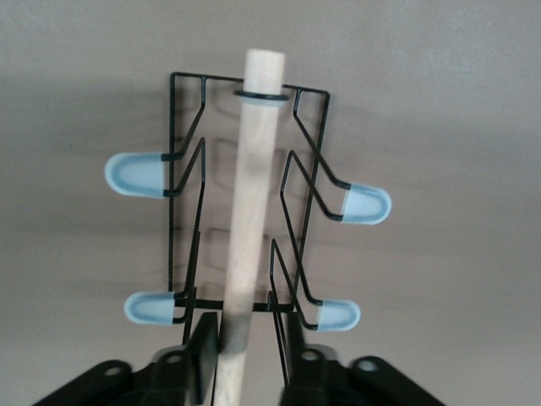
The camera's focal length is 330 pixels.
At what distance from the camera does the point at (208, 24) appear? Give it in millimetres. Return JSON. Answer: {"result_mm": 252}
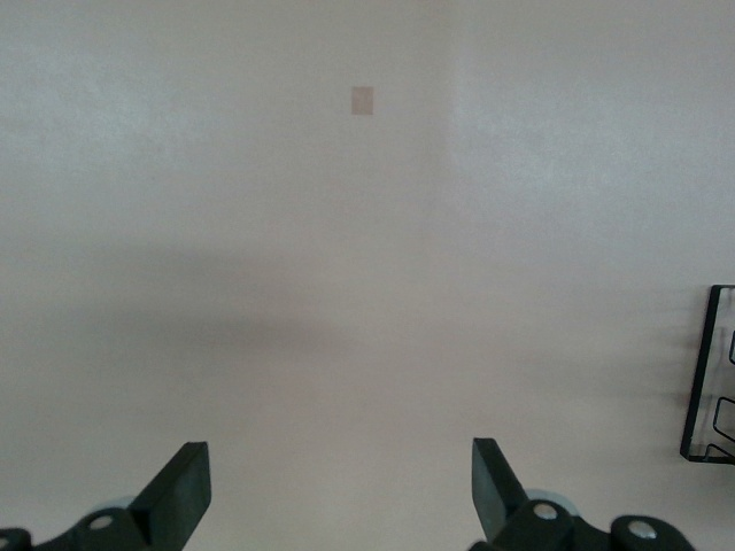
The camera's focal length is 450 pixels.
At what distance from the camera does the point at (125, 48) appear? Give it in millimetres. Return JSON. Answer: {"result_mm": 475}
